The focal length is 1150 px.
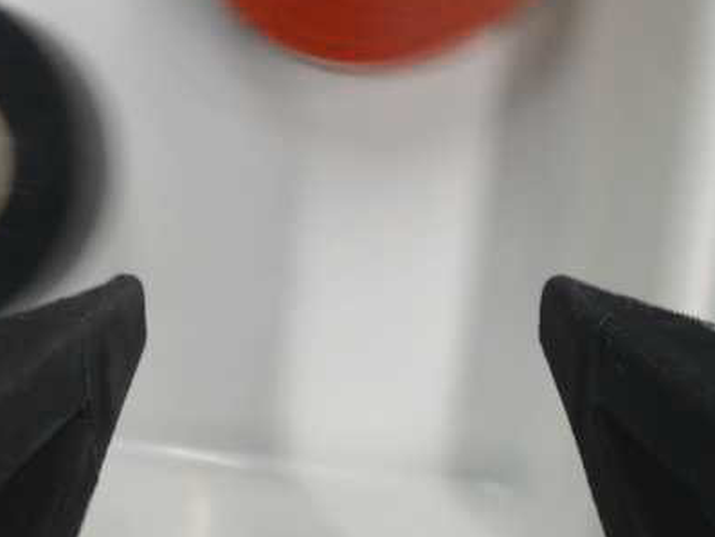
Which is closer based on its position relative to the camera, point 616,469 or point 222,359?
point 616,469

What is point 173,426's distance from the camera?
0.234 metres

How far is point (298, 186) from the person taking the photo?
23.1 centimetres

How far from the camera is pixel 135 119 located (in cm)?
23.4

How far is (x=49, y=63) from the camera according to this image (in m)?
0.214

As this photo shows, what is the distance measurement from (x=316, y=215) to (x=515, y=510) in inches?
2.77

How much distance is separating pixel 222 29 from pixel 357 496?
9.8 centimetres

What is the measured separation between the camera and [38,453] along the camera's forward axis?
0.138 metres

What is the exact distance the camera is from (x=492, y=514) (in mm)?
227

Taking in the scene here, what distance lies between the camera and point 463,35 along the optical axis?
0.688 ft

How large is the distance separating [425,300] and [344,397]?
1.00 inches

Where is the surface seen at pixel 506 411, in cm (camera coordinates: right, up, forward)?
(2.9, -2.8, 22.7)

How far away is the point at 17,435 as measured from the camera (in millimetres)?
119

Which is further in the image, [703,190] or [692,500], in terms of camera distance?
[703,190]

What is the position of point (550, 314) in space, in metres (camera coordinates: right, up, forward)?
(0.027, -0.007, 0.164)

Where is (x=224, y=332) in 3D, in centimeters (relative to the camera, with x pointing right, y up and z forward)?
(-2.7, -1.3, 23.2)

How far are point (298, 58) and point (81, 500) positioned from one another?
11.6 cm

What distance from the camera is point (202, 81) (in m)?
0.233

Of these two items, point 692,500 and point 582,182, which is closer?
point 692,500

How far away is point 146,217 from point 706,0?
11.7cm

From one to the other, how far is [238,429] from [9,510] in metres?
0.101
